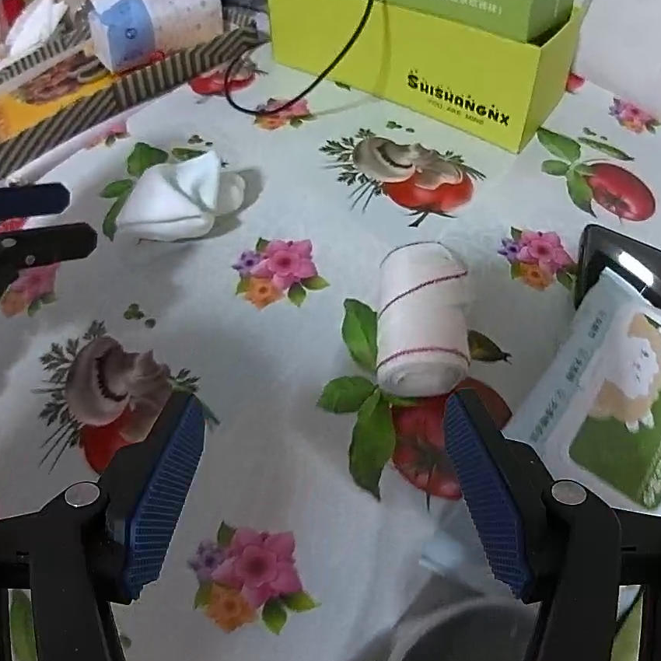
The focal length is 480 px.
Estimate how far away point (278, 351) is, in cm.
25.8
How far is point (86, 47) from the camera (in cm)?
54.3
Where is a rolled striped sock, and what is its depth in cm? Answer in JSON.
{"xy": [421, 321], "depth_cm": 21.5}
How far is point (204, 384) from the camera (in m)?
0.248
